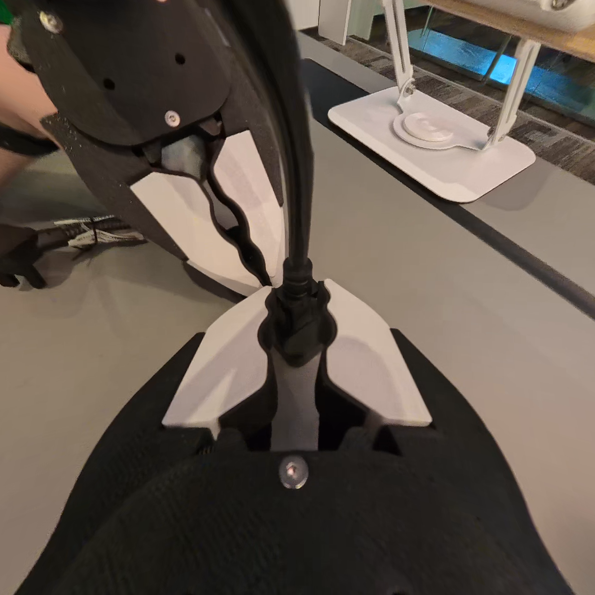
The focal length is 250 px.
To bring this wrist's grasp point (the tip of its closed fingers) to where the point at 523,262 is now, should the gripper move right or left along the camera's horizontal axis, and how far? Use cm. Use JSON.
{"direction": "right", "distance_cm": 20.1}

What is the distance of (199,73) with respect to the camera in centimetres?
10.9

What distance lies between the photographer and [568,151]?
64.80 inches

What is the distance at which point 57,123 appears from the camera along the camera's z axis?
9.8 cm

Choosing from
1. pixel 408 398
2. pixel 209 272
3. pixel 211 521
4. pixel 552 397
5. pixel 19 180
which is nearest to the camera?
pixel 211 521

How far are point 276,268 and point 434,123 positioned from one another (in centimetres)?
31.7

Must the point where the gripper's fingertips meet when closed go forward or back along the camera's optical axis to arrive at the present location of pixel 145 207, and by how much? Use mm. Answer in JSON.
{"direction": "back", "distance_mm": 28}

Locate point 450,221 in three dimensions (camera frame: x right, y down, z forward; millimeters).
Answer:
(150, -75, 245)

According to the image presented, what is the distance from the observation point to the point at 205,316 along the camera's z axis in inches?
7.40

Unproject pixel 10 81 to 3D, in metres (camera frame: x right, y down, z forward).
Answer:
(-0.148, -0.111, 0.129)

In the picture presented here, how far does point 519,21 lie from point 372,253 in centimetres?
16.8

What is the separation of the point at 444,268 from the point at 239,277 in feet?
0.580

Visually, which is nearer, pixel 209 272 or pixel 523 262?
pixel 209 272

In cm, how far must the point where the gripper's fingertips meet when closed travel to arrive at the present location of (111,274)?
16.3

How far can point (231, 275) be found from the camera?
143mm

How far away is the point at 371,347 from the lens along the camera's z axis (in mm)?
86

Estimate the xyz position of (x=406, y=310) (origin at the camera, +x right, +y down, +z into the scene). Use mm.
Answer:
(85, 10, 195)

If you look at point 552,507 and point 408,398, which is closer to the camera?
point 408,398

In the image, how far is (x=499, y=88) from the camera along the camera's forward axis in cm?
212.4

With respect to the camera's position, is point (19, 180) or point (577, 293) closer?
point (577, 293)

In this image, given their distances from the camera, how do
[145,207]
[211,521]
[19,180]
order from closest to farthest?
[211,521] < [145,207] < [19,180]

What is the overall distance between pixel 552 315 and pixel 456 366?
9.7cm

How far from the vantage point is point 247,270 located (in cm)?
14.6

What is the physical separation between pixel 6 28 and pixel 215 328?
0.622 feet

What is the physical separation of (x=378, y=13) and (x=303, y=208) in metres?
4.280

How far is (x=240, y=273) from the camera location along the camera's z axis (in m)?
0.144

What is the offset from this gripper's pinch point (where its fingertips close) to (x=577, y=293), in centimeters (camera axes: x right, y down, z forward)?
(23.2, 0.3, 6.1)
